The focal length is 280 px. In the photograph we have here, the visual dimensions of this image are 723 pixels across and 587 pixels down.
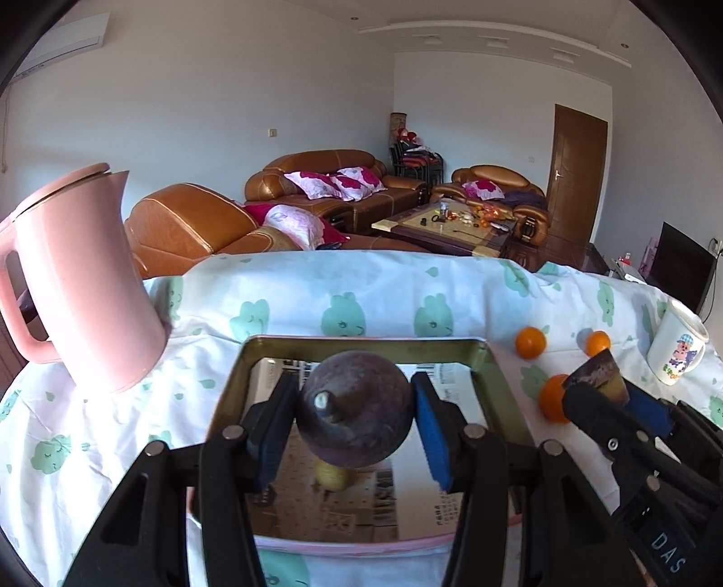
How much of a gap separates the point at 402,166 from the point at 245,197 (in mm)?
2398

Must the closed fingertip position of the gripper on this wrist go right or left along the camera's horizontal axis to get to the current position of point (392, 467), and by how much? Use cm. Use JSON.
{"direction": "right", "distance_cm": 2.7}

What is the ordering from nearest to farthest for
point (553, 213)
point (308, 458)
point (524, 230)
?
1. point (308, 458)
2. point (524, 230)
3. point (553, 213)

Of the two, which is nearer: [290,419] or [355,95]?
[290,419]

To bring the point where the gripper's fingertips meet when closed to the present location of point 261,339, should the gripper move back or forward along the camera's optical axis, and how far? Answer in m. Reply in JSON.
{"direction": "forward", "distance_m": 0.079}

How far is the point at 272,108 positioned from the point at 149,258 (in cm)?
198.6

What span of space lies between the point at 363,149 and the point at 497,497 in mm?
4095

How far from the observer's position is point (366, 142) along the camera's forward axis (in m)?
3.422

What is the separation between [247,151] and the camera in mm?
2141

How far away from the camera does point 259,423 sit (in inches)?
3.16

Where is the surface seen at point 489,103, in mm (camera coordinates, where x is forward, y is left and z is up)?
(2884, -2025, 3063)

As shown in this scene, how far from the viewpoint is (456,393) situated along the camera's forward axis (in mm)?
218

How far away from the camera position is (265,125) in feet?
7.060

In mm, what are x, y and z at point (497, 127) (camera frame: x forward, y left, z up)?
(3023, -2136, 2694)

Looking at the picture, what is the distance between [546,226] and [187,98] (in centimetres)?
382.9

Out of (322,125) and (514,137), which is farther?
(514,137)

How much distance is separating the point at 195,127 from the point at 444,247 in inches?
83.55

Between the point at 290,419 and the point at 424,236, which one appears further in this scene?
the point at 424,236

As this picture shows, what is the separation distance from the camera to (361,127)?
322.7cm

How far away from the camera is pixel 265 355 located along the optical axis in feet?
0.734

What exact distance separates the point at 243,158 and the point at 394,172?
2523 mm

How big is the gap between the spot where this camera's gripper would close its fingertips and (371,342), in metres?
0.085

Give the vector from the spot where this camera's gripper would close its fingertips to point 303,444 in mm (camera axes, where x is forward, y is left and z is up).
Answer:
(49, 36, -62)

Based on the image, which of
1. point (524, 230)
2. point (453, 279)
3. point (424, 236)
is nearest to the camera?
point (453, 279)

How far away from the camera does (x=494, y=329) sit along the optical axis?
0.274 m

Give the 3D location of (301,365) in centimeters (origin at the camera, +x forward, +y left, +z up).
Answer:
(22.8, 4.4, -4.7)

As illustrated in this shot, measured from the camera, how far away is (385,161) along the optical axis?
12.746 feet
